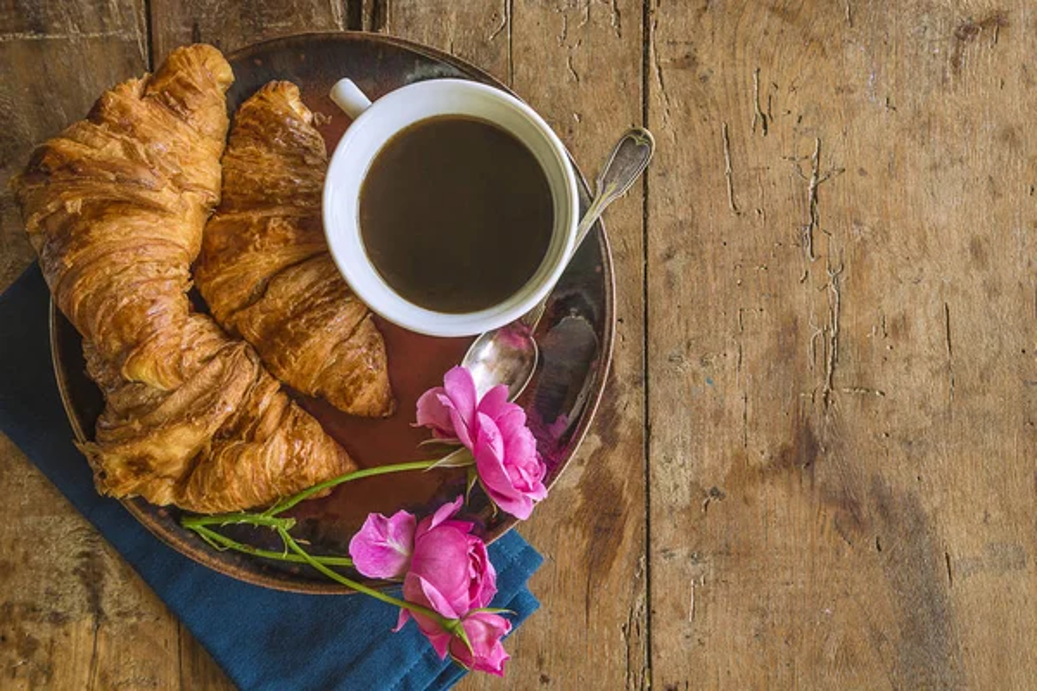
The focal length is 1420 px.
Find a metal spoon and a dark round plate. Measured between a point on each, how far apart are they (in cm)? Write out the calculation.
Metal spoon: pixel (517, 335), depth ≈ 54.9 cm
Dark round plate: pixel (408, 355), depth ≈ 55.5 cm
Difference in the image plane ≈ 4.3 cm
Depth difference = 55.5 − 54.9 = 0.6 cm
Distance = √(difference in the image plane² + depth difference²) = √(4.3² + 0.6²) = 4.3 cm
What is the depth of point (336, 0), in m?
0.578
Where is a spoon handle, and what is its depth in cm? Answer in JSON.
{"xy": [607, 192], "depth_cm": 54.7}
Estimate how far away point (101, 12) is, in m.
0.576
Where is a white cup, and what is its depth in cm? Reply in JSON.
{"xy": [365, 154], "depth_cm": 52.4}
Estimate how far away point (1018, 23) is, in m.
0.600
